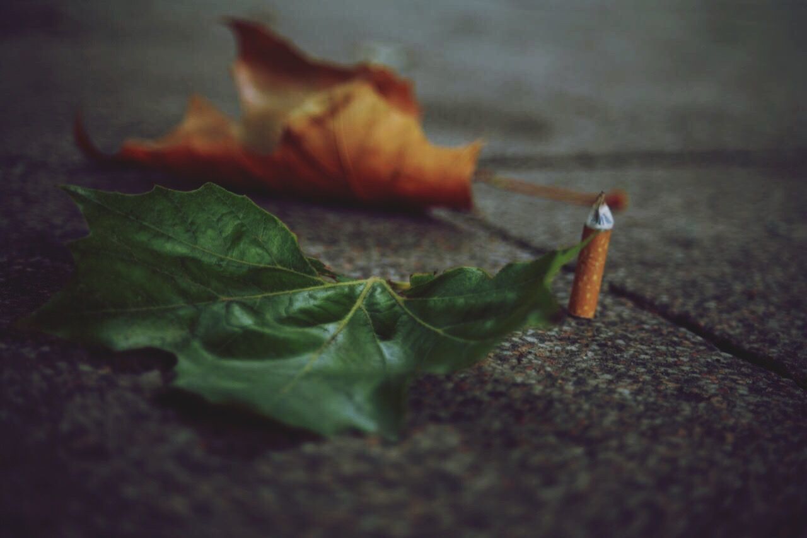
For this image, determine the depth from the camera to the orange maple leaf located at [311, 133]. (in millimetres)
around 261 mm
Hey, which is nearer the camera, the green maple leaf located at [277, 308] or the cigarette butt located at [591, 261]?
the green maple leaf
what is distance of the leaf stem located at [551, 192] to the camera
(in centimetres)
around 33.5 cm
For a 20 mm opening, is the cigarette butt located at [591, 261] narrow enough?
yes
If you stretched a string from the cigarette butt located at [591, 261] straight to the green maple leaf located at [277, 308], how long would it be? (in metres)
around 0.076 m
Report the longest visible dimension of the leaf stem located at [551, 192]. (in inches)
around 2.2 in
